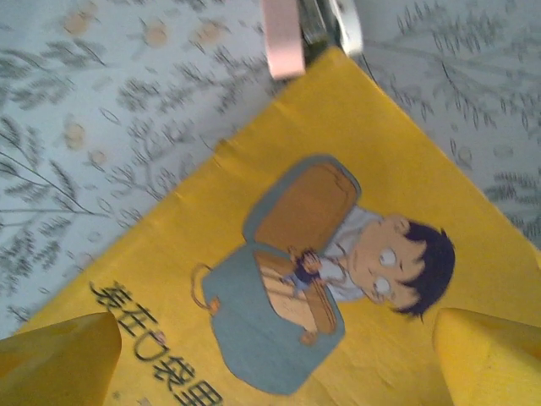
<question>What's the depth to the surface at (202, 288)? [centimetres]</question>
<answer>Roughly 14.8 cm</answer>
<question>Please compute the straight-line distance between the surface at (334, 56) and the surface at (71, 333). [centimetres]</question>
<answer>Roughly 14.3 cm</answer>
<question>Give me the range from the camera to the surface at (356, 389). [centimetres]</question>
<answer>Roughly 13.8 cm</answer>
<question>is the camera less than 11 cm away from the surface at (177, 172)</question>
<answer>No</answer>
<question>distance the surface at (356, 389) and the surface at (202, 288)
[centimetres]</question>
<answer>Roughly 7.9 cm</answer>
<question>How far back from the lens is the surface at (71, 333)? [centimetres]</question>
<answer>Roughly 7.7 cm</answer>
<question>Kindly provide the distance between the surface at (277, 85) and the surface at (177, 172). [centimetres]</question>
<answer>Roughly 6.7 cm</answer>
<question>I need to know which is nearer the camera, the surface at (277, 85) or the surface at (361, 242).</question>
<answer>The surface at (361, 242)</answer>
